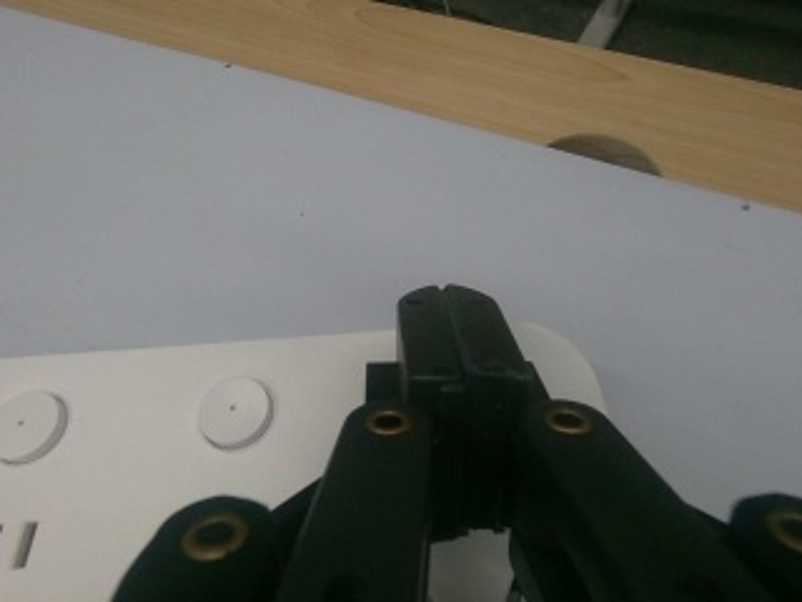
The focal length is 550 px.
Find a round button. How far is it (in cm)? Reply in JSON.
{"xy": [236, 402], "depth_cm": 10.9}
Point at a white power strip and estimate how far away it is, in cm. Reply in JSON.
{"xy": [31, 457], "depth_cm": 10.6}
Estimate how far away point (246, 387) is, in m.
0.111
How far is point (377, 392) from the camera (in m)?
0.083
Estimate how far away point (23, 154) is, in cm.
20.5
